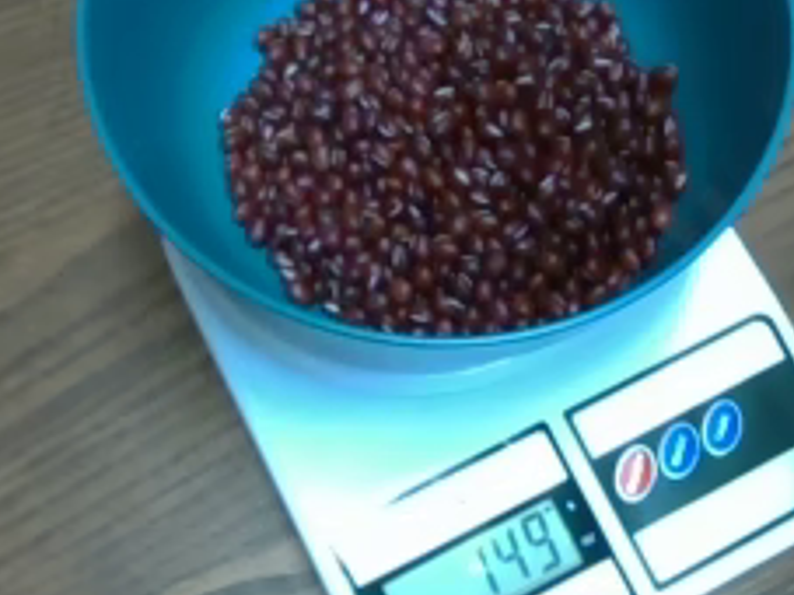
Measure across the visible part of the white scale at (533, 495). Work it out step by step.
Real size ≈ 15.3 cm
Edge pixels: (288, 504), (757, 269)
Size in pixels = √((757 − 288)² + (504 − 269)²) = 525 px
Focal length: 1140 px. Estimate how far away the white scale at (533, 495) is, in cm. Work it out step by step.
Depth = focal length × real size / size in pixels = 1140 × 15.3 / 525 = 33.2 cm
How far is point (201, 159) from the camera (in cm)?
31.0
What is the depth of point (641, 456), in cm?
32.3
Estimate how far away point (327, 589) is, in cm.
32.7
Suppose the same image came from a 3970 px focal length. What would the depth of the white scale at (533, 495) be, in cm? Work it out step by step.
Depth = focal length × real size / size in pixels = 3970 × 15.3 / 525 = 115.7 cm
